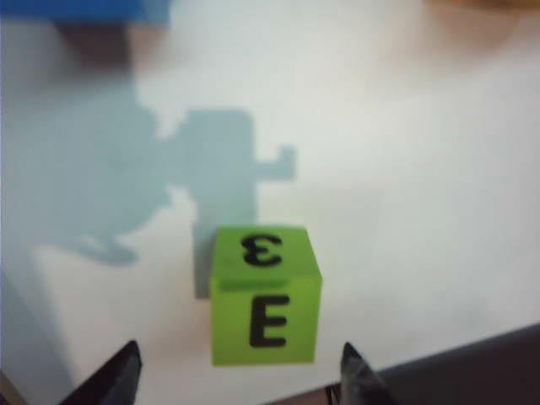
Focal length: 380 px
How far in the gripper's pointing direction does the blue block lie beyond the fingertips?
6.9cm
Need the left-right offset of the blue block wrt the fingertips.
Left 6.5cm
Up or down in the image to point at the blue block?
Up
